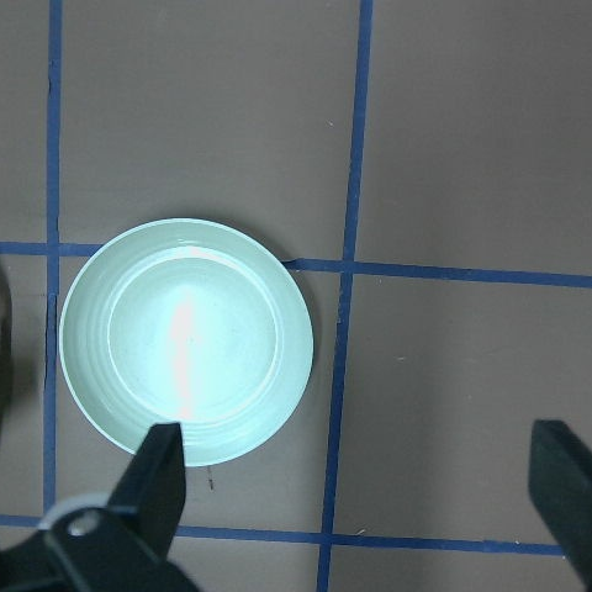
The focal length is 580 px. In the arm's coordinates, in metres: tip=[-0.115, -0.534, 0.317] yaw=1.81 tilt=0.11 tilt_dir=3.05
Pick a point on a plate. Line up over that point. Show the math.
Plate: pixel (185, 321)
Spot straight below the gripper: (324, 301)
Error right in the picture ≈ -0.113 m
Error up in the picture ≈ -0.014 m
Picture right, in the arm's axes = (cos(yaw), sin(yaw)) = (cos(1.81), sin(1.81)) = (-0.237, 0.972)
Picture up, in the arm's axes = (-sin(yaw), cos(yaw)) = (-0.972, -0.237)
Move = error right × picture right + error up × picture up = -0.113 × (-0.237, 0.972) + (-0.014) × (-0.972, -0.237) = (0.040, -0.107) m
Goal = tip + move = (-0.115, -0.534) + (0.040, -0.107) = (-0.075, -0.641) m
Distance to move = √(0.040² + (-0.107)²) = 0.114 m
Lined up already (within 0.02 m)? 0.114 ≥ 0.02, so no
